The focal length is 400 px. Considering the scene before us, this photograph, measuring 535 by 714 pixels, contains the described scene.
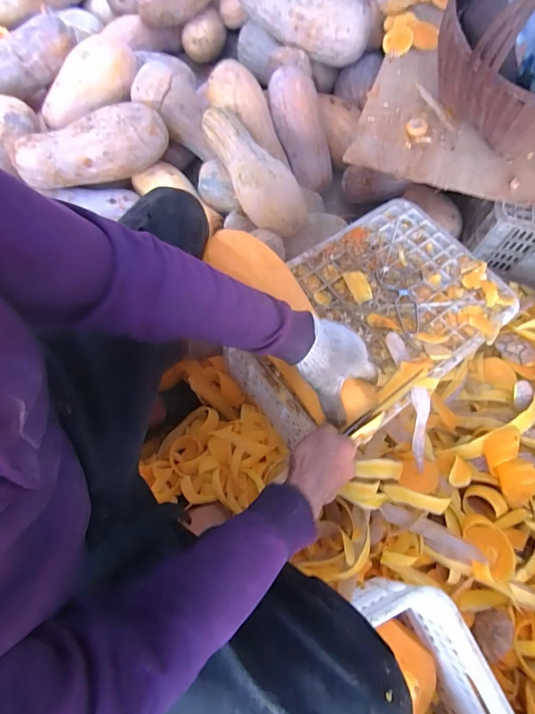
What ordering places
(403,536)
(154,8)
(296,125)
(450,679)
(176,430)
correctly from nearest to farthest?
1. (450,679)
2. (403,536)
3. (176,430)
4. (296,125)
5. (154,8)

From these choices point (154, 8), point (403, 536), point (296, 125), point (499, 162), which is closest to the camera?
point (403, 536)

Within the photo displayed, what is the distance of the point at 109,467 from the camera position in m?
0.450

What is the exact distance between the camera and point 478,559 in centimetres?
67.9

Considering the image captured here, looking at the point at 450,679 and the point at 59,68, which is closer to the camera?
the point at 450,679

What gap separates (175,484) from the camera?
2.487 feet

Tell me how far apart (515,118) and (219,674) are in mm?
1050

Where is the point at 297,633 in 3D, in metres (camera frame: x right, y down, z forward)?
(0.030, 0.275, 0.396)

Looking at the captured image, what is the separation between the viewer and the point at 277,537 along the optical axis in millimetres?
385

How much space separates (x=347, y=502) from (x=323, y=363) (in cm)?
31.9

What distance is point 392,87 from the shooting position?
41.19 inches

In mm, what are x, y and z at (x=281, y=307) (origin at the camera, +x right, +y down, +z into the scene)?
(17, -63, 501)

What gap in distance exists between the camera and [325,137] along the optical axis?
1163 mm

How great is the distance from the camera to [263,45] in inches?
49.39

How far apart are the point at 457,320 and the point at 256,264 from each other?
41.0cm

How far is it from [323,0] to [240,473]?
1.250 m

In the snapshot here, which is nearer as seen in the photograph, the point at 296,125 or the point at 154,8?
the point at 296,125

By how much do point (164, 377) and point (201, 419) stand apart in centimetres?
12.8

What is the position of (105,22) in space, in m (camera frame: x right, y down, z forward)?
(-0.540, -1.114, 1.321)

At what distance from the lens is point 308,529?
1.370ft

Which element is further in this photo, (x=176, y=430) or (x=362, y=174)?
(x=362, y=174)

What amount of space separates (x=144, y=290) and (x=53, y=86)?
3.180 ft

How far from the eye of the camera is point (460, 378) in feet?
2.805
